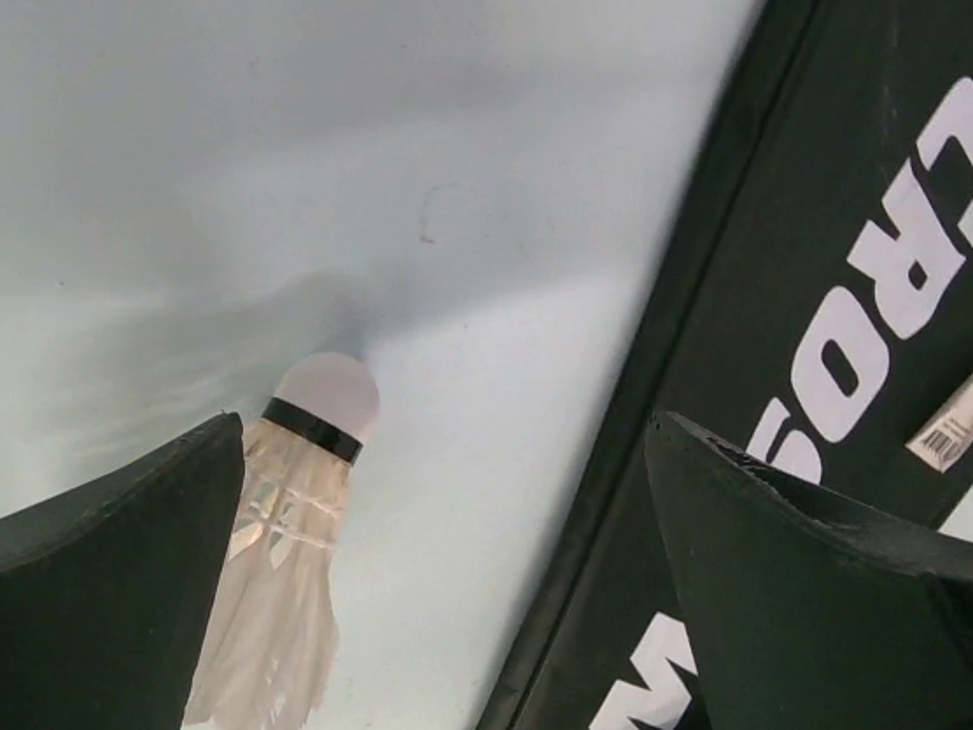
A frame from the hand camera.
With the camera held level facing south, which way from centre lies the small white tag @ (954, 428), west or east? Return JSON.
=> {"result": "west"}
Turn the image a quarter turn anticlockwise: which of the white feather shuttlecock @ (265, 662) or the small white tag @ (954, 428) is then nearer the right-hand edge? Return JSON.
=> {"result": "the white feather shuttlecock"}
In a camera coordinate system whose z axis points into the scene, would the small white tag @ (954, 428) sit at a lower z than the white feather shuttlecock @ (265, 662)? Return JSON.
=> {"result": "no"}
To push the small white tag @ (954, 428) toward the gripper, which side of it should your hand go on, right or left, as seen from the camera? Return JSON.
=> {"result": "right"}
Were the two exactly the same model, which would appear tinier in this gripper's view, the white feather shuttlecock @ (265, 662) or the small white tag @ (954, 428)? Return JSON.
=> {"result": "the small white tag"}
